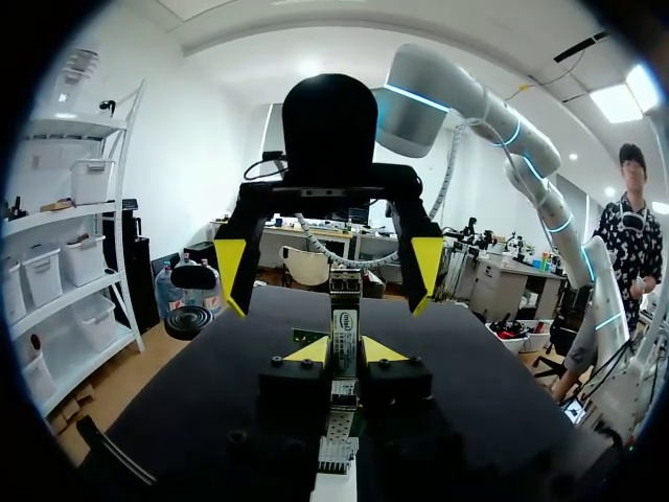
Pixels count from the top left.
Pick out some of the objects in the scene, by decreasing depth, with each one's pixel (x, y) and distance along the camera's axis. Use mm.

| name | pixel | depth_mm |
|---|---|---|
| white chair | [308, 269] | 1751 |
| grey desk | [500, 284] | 1533 |
| white plastic bin | [514, 346] | 1326 |

